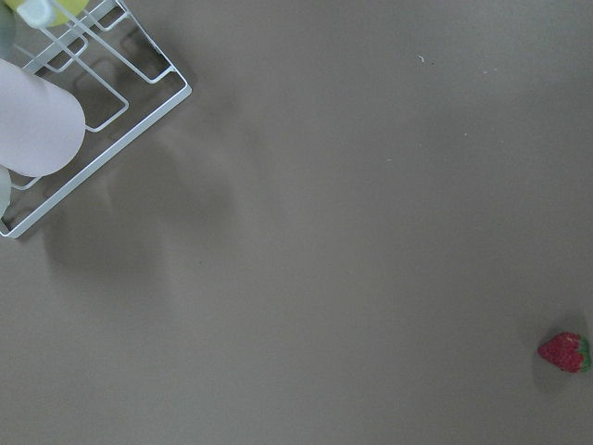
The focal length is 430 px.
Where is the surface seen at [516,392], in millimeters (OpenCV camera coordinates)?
(185, 141, 361)

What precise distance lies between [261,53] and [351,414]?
1.132ft

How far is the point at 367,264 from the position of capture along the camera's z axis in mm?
386

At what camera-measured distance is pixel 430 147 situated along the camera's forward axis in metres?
0.40

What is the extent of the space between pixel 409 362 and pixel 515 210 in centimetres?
16.4

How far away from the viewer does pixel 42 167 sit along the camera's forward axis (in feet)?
1.05

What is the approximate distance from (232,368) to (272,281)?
0.08 m

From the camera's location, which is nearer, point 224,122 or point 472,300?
point 472,300

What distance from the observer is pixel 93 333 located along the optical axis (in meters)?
0.39

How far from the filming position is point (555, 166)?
0.39 m

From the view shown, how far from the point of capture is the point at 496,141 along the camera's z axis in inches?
15.51

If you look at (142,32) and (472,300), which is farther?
(142,32)

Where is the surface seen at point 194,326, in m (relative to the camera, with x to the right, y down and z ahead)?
(-0.093, 0.092, 0.389)

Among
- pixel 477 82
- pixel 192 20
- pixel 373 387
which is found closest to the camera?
pixel 373 387

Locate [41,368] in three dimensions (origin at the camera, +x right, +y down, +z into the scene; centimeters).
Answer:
(-23.4, 13.1, 39.3)

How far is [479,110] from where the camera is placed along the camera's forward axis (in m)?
0.40

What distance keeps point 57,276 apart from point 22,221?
0.06 meters

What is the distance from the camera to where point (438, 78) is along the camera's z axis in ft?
1.33

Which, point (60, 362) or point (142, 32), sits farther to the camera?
point (142, 32)

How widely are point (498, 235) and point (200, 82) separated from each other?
12.36 inches

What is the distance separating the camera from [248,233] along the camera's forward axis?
0.40 metres

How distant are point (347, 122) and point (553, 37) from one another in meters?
0.21

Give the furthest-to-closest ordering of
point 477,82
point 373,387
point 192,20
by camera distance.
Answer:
point 192,20, point 477,82, point 373,387
